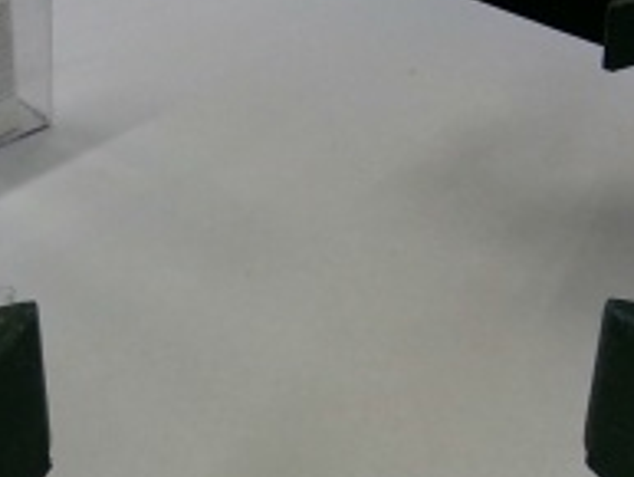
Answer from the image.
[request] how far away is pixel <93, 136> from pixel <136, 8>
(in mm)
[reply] Just about 147 mm.
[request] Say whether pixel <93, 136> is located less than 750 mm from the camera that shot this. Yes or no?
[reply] Yes.
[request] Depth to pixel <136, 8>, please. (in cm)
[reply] Maybe 41.6 cm.
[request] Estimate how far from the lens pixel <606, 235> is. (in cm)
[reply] Its depth is about 32.4 cm.
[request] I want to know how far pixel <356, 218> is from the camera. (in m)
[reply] Roughly 0.293 m from the viewpoint.
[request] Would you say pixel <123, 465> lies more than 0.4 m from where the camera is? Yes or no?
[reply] No.
